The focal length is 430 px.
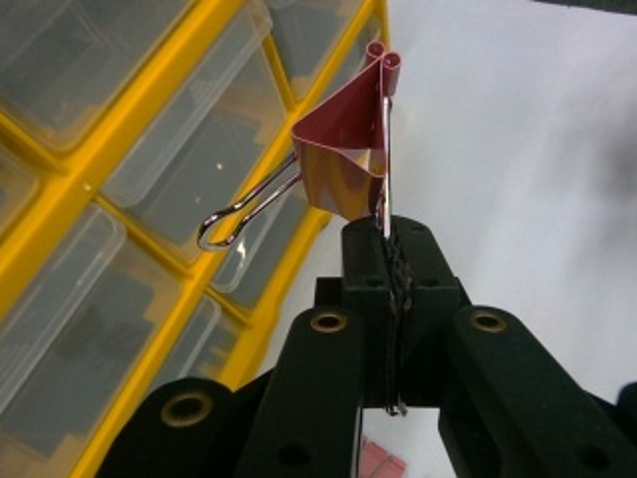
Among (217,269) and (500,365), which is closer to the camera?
(500,365)

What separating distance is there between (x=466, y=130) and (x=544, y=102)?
0.077 m

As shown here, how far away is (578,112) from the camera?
0.374 meters

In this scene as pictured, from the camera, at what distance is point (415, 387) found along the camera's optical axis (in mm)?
82

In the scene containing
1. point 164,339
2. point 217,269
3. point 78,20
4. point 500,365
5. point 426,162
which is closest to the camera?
point 500,365

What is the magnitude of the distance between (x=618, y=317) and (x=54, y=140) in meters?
0.346

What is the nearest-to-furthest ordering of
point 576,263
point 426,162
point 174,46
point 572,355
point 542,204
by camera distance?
1. point 174,46
2. point 572,355
3. point 576,263
4. point 542,204
5. point 426,162

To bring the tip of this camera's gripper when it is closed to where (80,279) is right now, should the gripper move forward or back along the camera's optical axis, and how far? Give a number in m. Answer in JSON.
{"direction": "forward", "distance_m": 0.047}

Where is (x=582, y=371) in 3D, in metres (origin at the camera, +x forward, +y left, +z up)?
(0.284, -0.180, -0.090)

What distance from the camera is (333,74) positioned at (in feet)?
0.976

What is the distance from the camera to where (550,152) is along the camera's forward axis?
36.2 cm

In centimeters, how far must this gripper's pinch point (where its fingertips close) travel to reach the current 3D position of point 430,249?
2.3

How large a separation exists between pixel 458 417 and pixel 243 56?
179mm

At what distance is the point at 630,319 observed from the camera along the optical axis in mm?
291

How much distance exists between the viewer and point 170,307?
0.228 metres

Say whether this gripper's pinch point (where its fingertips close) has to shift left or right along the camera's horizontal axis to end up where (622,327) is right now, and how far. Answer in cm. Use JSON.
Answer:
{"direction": "right", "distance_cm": 19.8}

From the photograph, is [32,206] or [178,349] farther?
[178,349]

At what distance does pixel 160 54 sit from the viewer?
0.173 meters

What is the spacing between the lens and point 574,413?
0.053 metres

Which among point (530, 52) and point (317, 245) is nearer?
point (317, 245)

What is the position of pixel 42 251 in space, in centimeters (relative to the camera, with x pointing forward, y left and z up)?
(15.0, 9.2, -0.4)

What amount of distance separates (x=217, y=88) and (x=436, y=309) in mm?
152

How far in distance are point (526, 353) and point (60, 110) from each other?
0.155 m

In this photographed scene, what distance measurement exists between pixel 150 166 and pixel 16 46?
56 mm

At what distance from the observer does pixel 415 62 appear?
438mm

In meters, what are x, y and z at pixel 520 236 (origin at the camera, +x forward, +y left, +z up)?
(0.335, -0.161, 0.002)

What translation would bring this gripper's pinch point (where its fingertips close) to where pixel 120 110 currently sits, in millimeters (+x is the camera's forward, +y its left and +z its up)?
(50, 89, 55)
